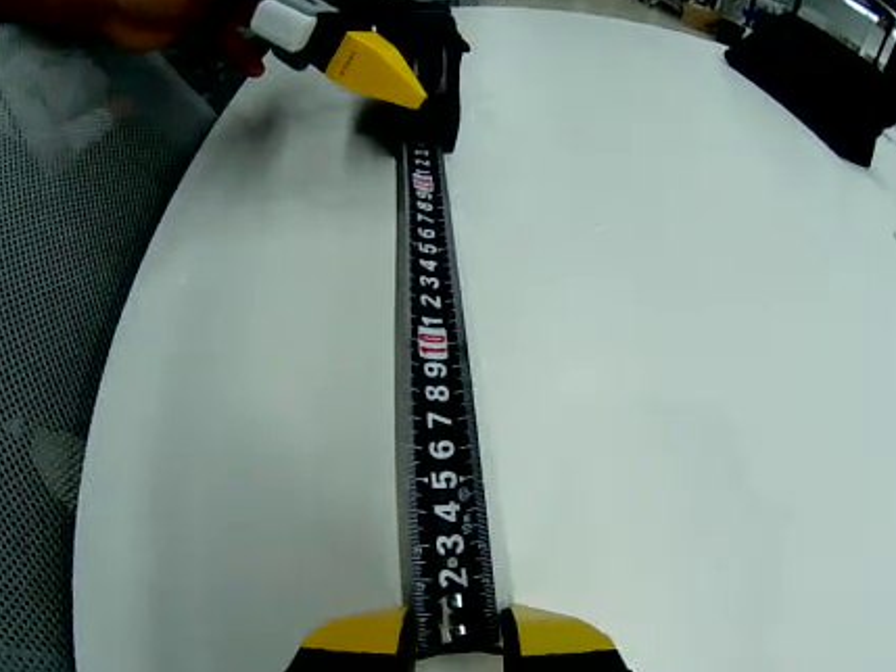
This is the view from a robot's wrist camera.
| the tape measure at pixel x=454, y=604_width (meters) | 0.022 |
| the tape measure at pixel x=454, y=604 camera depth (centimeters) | 11.2 |
